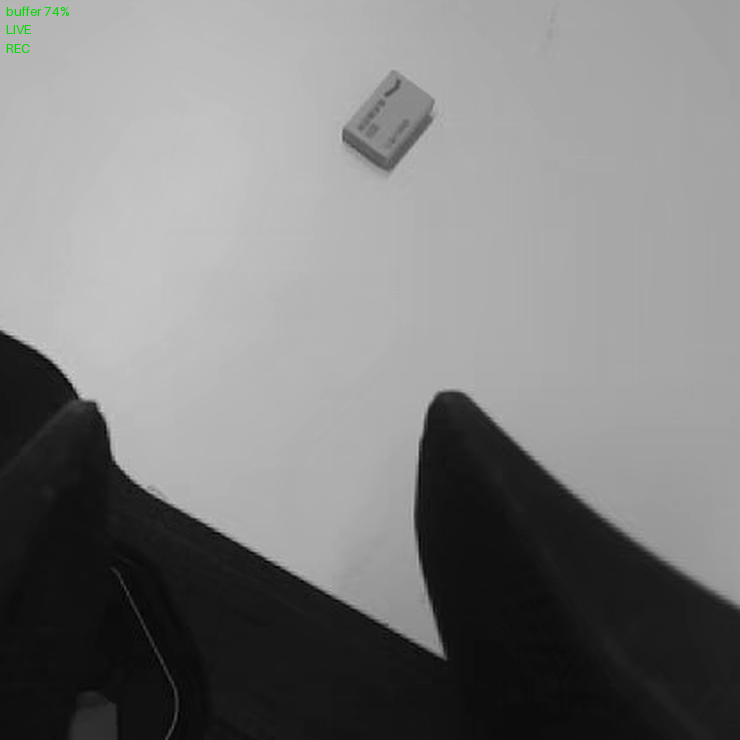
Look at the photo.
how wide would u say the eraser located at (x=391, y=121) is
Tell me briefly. Best guess: 24 mm.
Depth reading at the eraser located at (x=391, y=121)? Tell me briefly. Looks like 330 mm.
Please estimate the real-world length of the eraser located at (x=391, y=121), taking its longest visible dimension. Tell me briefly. Looks like 34 mm.
